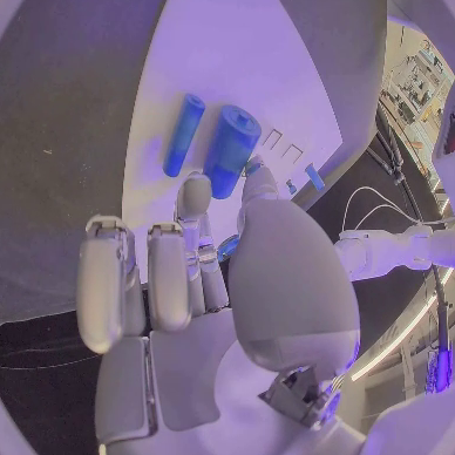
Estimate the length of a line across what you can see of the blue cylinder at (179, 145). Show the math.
Actual size ~ 5.0 cm
Endpoints: (170, 176), (196, 96)
Apparent size = sqrt((196 - 170)**2 + (176 - 96)**2) = 84 px
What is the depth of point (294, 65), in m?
0.11
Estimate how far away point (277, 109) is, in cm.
13.8
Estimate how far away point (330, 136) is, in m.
0.25
